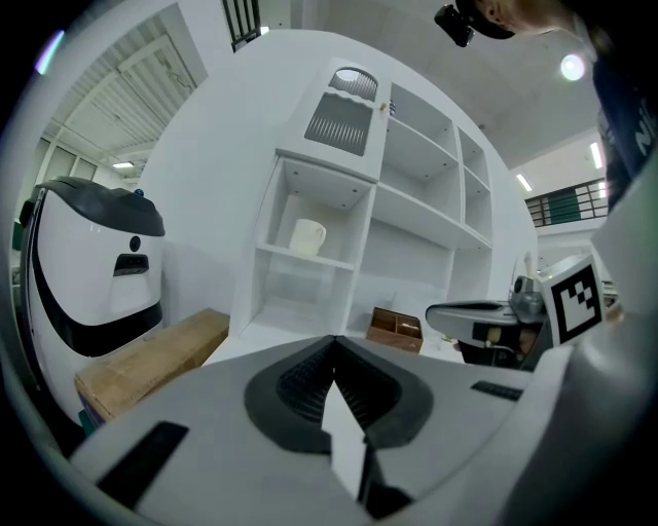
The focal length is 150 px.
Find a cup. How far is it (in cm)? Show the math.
Pixel: (306, 236)
Endpoints: (302, 255), (313, 221)
Size in pixels = √((313 - 302)² + (255 - 221)²) = 36 px
Real size ≈ 9.7 cm
Depth = focal length × real size / size in pixels = 150 × 9.7 / 36 = 40.4 cm
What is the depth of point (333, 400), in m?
0.22
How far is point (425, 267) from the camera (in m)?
0.75
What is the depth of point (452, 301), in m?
0.72
